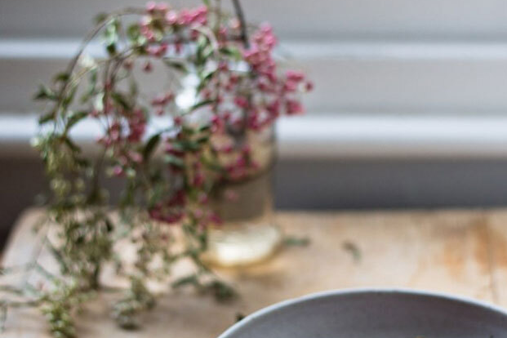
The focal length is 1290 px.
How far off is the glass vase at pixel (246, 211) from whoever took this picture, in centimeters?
94.7 cm
